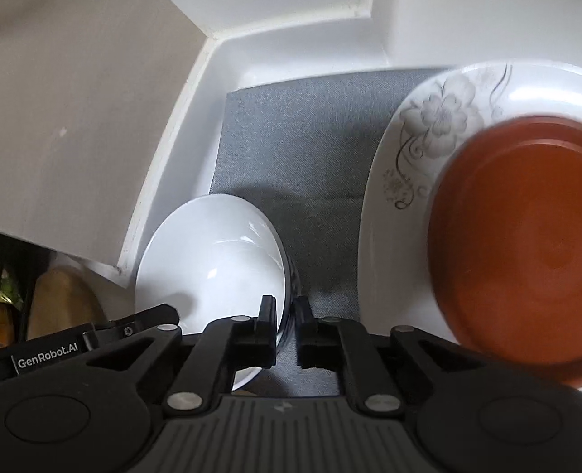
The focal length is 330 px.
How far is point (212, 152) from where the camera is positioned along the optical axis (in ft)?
0.93

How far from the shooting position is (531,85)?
153 millimetres

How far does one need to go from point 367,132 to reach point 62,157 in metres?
0.21

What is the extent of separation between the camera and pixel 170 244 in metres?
0.19

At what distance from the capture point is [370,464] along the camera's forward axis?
0.04 meters

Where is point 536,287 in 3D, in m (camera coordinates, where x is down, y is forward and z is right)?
(0.028, 0.143, 0.128)

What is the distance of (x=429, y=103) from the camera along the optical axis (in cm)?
17.9

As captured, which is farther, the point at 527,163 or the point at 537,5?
the point at 537,5

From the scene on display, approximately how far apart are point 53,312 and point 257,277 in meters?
0.34

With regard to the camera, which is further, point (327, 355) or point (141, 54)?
point (141, 54)

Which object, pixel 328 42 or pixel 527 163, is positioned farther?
pixel 328 42

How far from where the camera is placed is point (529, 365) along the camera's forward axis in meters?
0.13

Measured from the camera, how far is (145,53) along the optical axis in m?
0.22

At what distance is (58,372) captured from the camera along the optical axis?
2.23 inches

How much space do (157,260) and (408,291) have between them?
0.464 ft

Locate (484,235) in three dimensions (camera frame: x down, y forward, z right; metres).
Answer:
(0.000, 0.163, 0.105)

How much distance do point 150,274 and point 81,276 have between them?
23.4 cm

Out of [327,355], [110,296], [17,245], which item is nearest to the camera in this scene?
[327,355]

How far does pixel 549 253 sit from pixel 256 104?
242 millimetres

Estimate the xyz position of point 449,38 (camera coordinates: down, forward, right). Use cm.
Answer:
(-15.6, 21.5, 12.8)

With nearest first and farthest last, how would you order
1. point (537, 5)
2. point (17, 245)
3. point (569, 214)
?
1. point (569, 214)
2. point (537, 5)
3. point (17, 245)

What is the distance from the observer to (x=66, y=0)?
0.15 m

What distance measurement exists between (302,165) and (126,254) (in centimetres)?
15.0
